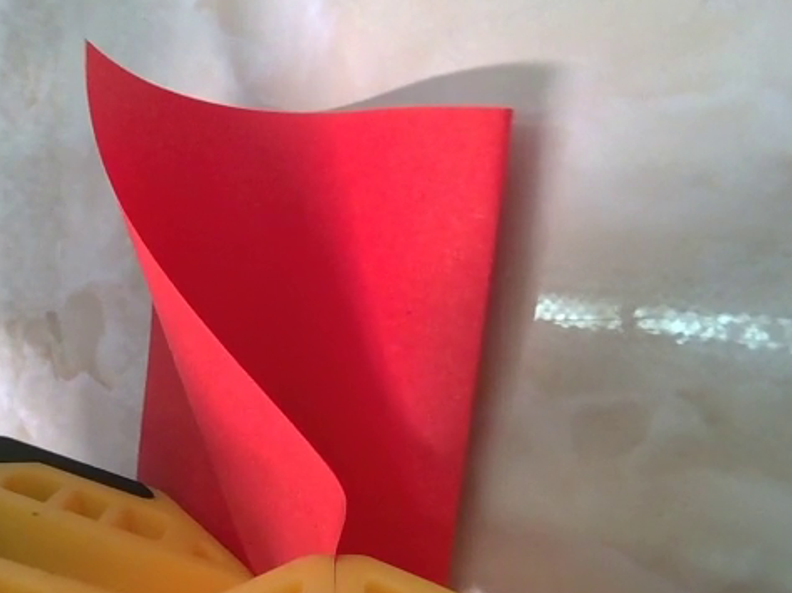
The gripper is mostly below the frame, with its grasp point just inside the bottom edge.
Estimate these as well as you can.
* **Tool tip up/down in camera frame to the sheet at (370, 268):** up
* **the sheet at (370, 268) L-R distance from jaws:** right by 0.5 centimeters
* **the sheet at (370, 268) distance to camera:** 10.2 centimeters
